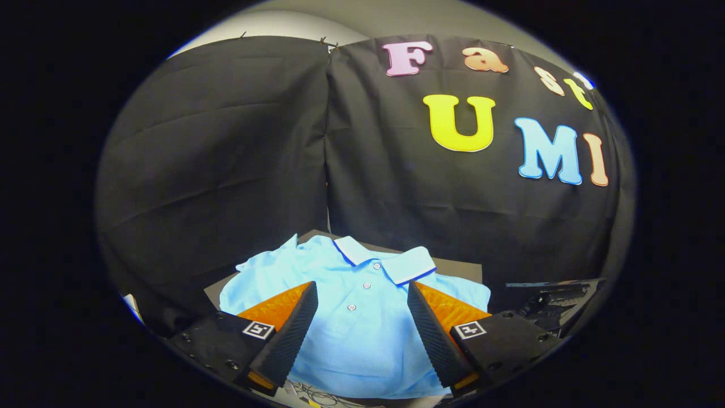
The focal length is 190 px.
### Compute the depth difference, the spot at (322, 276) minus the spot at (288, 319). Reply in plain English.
Depth-wise, the spot at (322, 276) exceeds the spot at (288, 319) by 144 millimeters.

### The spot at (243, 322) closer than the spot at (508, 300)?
Yes.

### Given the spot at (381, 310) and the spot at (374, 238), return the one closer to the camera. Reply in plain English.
Of the spot at (374, 238) and the spot at (381, 310), the one nearer the lens is the spot at (381, 310).

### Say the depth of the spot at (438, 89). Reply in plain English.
The distance from the camera to the spot at (438, 89) is 629 millimeters.

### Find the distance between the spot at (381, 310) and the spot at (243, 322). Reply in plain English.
The Euclidean distance from the spot at (381, 310) to the spot at (243, 322) measures 150 millimeters.

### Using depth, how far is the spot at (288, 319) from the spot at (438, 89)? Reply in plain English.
The actual distance between the spot at (288, 319) and the spot at (438, 89) is close to 974 millimeters.

